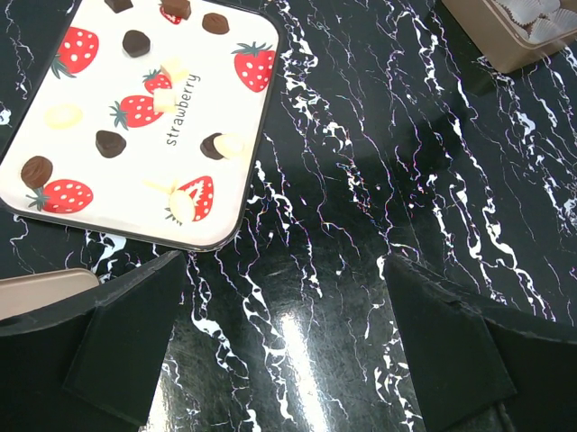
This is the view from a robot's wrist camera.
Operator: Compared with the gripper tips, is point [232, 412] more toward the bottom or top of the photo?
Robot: bottom
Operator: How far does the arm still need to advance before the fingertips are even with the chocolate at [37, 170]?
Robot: 200 mm
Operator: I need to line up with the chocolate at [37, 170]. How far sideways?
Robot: left by 273 mm
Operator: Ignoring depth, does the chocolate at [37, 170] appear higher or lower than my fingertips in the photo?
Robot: higher
